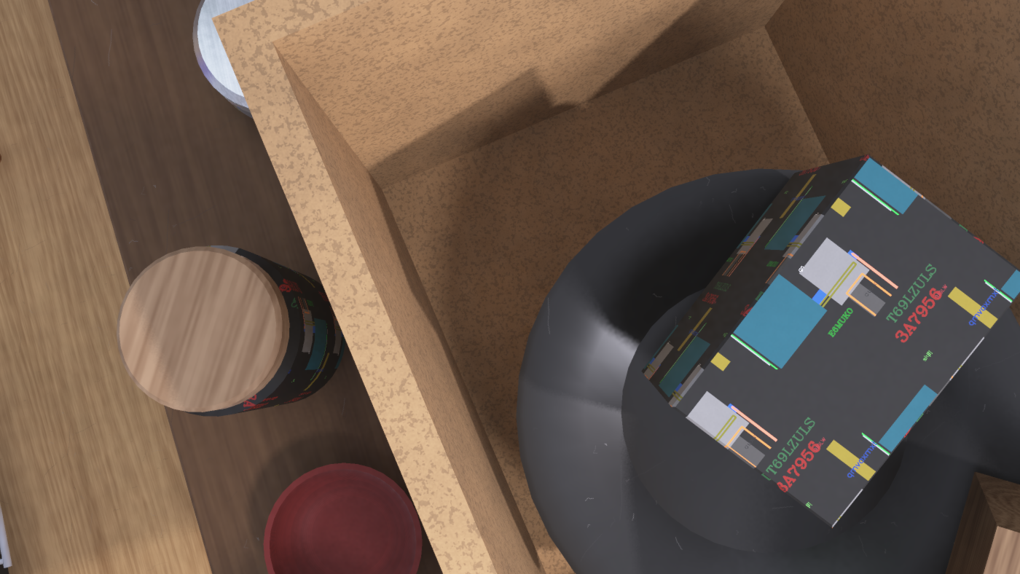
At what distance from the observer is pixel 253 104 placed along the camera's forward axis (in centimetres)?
24.9

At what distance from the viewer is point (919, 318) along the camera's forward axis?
265 millimetres

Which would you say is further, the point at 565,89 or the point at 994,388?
the point at 565,89

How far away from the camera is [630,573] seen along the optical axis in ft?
1.196

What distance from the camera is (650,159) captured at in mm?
469

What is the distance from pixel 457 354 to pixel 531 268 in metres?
0.062

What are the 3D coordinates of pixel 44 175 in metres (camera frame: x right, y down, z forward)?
(-0.759, -0.183, 1.385)

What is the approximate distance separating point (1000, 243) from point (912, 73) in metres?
0.080

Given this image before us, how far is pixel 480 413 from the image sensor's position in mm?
457

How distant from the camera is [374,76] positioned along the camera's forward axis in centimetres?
30.9

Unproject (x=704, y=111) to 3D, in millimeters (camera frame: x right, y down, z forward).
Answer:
(108, -98, 471)

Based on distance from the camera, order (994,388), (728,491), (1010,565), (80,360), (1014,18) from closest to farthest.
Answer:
(1010,565) → (1014,18) → (994,388) → (728,491) → (80,360)

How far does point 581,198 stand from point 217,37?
0.210m

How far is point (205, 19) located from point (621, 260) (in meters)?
0.255

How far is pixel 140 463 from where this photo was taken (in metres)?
1.345

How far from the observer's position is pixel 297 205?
0.810 feet

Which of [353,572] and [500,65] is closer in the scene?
[500,65]

